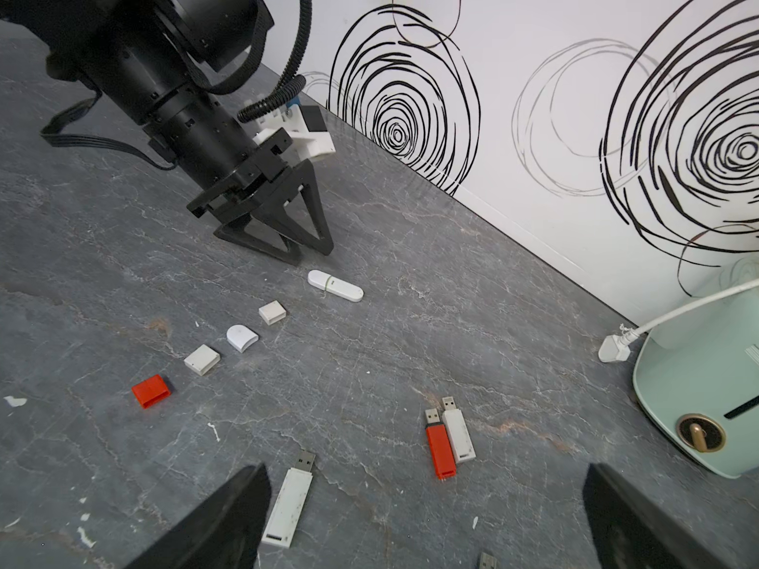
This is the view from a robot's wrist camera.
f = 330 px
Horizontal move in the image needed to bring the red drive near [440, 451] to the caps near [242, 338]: left.
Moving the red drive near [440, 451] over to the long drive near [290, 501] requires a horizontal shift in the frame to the left.
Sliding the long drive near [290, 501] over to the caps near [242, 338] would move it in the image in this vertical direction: up.
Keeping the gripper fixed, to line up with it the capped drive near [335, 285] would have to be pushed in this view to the right.
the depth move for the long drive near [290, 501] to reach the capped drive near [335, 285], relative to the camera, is farther
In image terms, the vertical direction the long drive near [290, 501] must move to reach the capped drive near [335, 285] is up.
